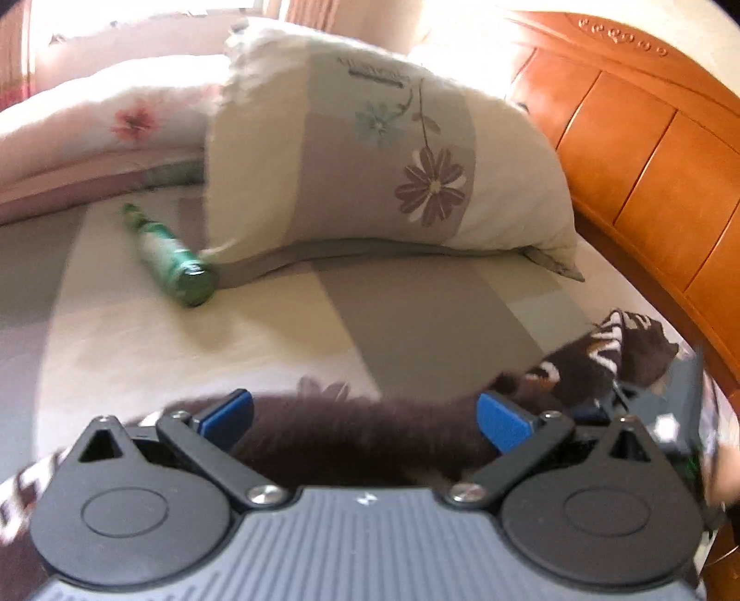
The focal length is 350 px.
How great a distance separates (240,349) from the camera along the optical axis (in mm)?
322

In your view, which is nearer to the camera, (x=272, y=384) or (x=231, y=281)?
(x=272, y=384)

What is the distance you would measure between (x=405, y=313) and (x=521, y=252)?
1.032 ft

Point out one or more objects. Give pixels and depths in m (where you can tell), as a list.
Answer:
- green glass bottle [173, 263]
- plump flower-printed pillow [370, 162]: 0.378 m

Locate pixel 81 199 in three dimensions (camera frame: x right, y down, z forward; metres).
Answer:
(-0.491, -0.188, 0.418)

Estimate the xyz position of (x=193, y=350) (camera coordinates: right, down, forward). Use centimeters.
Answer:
(-17.1, 4.1, 30.8)

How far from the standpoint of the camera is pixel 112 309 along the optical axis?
0.31m

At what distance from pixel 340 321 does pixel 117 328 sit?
251 mm

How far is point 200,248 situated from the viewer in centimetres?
41.6

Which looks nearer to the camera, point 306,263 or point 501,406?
point 501,406

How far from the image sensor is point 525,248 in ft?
1.89

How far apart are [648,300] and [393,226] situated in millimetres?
687

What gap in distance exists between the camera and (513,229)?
50.5 cm

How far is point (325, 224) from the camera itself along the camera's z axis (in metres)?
0.40

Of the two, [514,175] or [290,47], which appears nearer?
[290,47]

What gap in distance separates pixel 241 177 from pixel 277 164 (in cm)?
4.3

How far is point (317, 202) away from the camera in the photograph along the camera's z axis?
37.4 centimetres

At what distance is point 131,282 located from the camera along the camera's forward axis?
348mm
